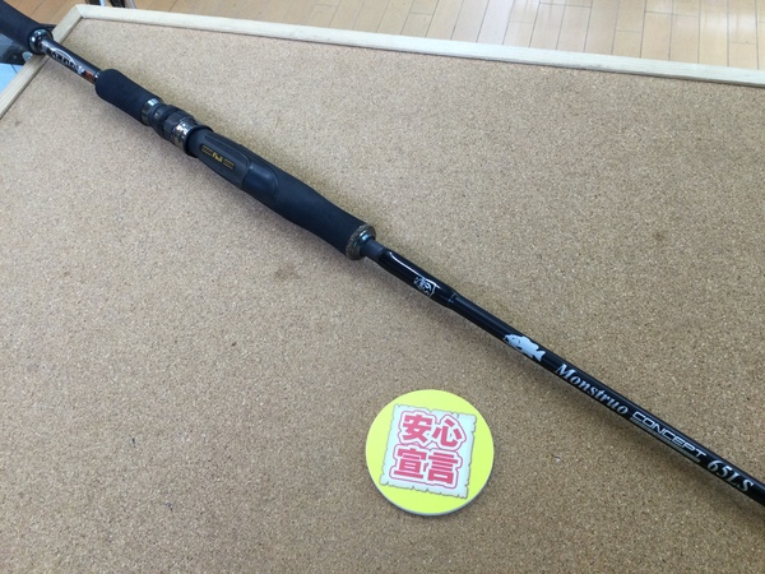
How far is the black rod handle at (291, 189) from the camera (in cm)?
52.8
